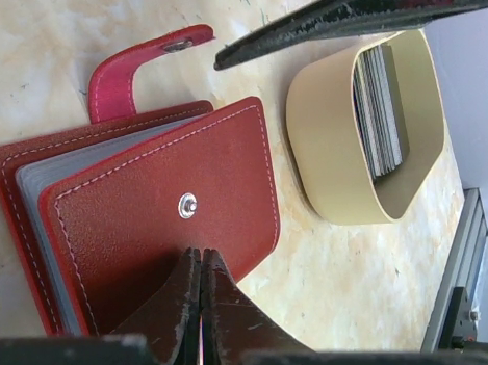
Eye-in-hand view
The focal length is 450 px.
Would the gripper have to move left or right to meet the beige tray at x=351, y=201? Reply in plain English.
Answer:
I'd say right.
find the forward offset of the beige tray from the fingertips along the tool axis
Reply in plain English.
Answer:
Around 8 cm forward.
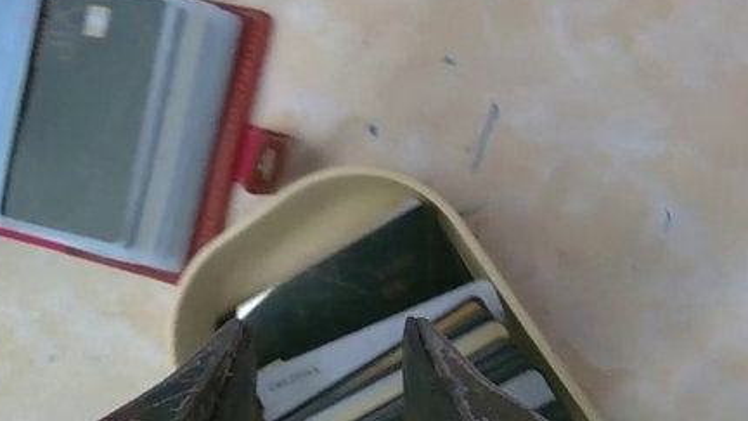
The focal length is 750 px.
find the forward offset of the beige tray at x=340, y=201 from the fingertips along the tool axis
Reply in plain English.
Answer:
Around 9 cm forward.
